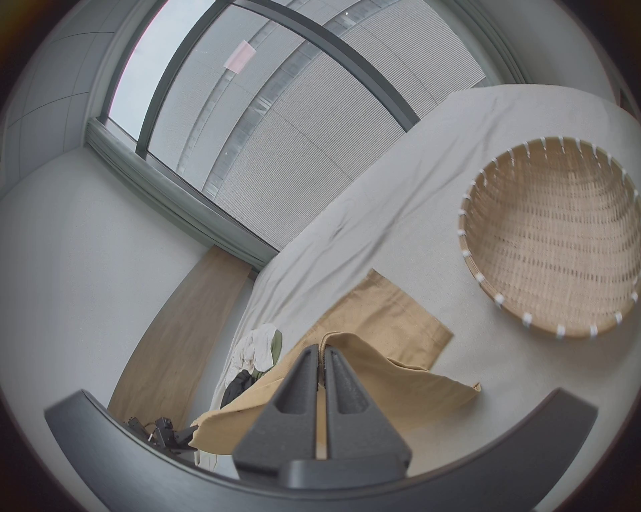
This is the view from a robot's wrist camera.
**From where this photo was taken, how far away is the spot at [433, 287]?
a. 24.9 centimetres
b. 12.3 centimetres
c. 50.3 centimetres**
a

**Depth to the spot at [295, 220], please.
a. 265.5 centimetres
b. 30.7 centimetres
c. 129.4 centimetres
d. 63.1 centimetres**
c

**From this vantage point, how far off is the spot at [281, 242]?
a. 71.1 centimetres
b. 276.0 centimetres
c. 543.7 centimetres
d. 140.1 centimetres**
d

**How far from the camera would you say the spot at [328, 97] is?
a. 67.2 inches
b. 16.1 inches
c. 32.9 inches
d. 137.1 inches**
c

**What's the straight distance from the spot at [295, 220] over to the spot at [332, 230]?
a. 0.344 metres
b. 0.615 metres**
b

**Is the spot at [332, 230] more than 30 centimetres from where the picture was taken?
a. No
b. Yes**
b

